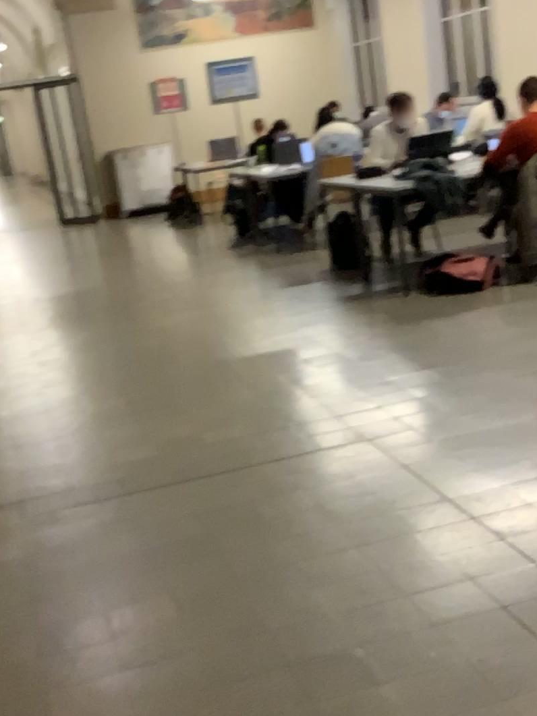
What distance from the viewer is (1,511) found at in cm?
416

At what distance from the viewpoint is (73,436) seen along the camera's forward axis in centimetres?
500

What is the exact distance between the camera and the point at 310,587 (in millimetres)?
3138

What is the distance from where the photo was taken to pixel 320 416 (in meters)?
4.74

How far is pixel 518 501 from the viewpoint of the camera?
3502 millimetres

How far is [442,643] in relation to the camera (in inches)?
106

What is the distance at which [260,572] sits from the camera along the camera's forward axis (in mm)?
3294

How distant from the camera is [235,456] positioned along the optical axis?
4410 mm

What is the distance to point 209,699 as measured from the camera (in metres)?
2.60
